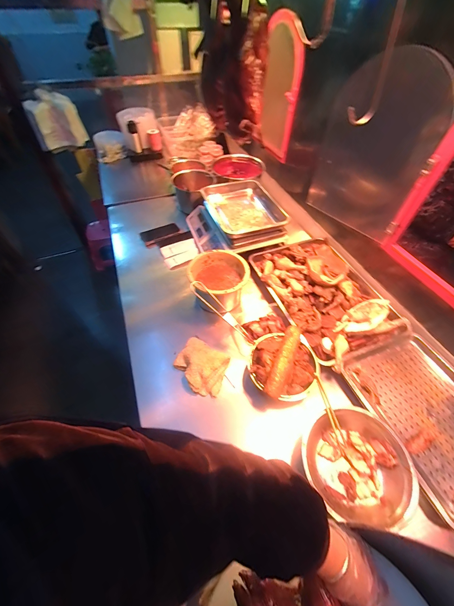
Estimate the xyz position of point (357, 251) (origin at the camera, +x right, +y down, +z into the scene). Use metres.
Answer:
(0.529, -0.207, 1.017)

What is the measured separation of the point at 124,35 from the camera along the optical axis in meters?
1.376

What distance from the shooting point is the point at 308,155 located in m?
1.282

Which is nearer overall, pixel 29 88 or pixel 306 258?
pixel 306 258

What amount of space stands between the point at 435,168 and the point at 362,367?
0.525 metres

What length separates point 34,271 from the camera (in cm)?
224.0

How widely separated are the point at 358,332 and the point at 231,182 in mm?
873

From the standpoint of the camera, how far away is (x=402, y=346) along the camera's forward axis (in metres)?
0.749

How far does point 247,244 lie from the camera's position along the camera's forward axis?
0.950 metres

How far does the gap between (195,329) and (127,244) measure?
573 millimetres

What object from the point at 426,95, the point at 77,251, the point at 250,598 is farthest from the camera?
the point at 77,251

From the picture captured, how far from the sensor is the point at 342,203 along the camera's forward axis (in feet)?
3.996

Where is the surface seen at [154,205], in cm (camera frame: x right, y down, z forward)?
(-37.6, -50.6, 130.9)

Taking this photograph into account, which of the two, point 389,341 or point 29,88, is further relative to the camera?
point 29,88

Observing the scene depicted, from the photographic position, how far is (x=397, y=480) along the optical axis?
0.532m

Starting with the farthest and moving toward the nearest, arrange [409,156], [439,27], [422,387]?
[409,156], [439,27], [422,387]

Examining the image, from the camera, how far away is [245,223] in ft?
3.412

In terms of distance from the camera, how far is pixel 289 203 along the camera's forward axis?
141.7 cm

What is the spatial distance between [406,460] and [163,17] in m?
2.149

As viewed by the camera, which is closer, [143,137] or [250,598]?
[250,598]

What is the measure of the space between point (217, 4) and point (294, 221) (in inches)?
38.53

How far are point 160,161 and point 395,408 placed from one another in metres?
1.738

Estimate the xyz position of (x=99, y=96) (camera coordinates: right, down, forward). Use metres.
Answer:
(-0.786, -1.271, 1.546)
